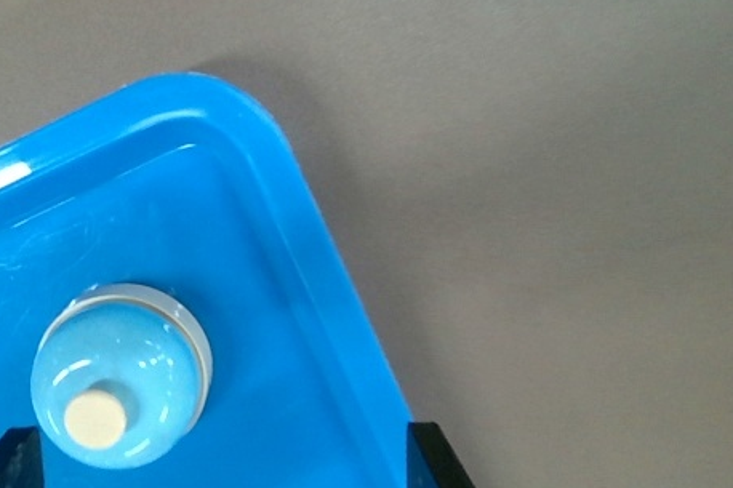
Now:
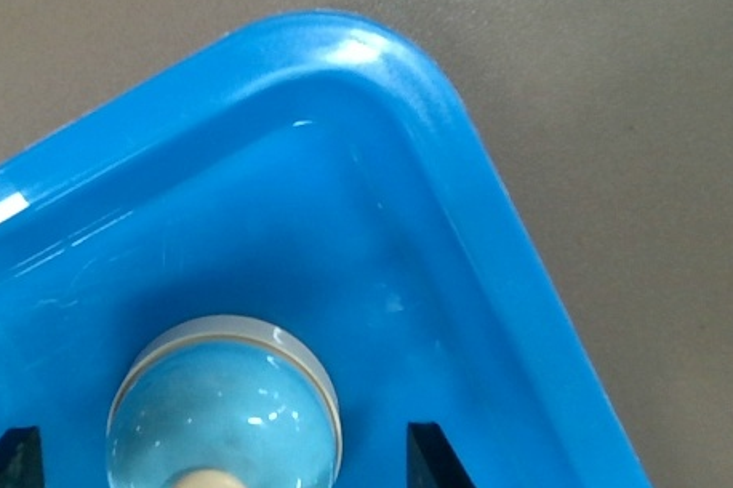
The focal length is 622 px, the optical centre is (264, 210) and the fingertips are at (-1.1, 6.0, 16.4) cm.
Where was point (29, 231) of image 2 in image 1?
out of view
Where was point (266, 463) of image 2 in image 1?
[140, 389]
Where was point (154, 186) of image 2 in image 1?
[80, 185]
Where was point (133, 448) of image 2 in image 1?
[50, 375]
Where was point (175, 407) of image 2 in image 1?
[80, 347]
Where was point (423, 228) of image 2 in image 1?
[268, 237]
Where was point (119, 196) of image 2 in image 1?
[53, 191]
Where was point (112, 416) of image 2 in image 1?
[40, 351]
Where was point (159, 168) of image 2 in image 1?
[81, 174]
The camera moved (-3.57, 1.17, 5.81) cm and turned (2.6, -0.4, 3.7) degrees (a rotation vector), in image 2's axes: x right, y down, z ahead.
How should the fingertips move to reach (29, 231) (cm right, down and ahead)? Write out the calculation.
Match in image 1: out of view, so can't triangulate
Depth ≈ 15.1 cm
Right of the camera = (x − centre x) × depth ÷ focal length = (29 − 264) × 15.1 ÷ 622 = -5.7 cm
Down from the camera = (y − centre y) × depth ÷ focal length = (231 − 210) × 15.1 ÷ 622 = 0.5 cm
Offset = (right, down, depth) − fingertips = (-5.7, 0.5, 15.1) − (-1.1, 6.0, 16.4) = (-4.6, -5.5, -1.3) cm
Between the fingers? no
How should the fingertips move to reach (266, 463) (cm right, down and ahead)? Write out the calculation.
Match in image 1: (140, 389)
Lens distortion: small
With the camera's turn undone = (140, 389) rotated by (-2.6, 0.4, -3.7) degrees = (156, 427)
Disparity in x = 156 − 266 = -110 px
Pixels from centre = 156 − 264 = -108 px
Depth = (focal length × move right − pixels from centre × move ahead) ÷ disparity = (622 × (-3.57) − (-108) × 5.81) ÷ (-110) = (-2220.54 − (-627.48)) ÷ (-110) = -1593.06 ÷ (-110) = 14.5 cm
Right of the camera = (x − centre x) × depth ÷ focal length = (266 − 264) × 14.5 ÷ 622 = 0.0 cm
Down from the camera = (y − centre y) × depth ÷ focal length = (463 − 210) × 14.5 ÷ 622 = 5.9 cm
Offset = (right, down, depth) − fingertips = (0.0, 5.9, 14.5) − (-1.1, 6.0, 16.4) = (1.1, -0.1, -1.9) cm
Between the fingers? yes
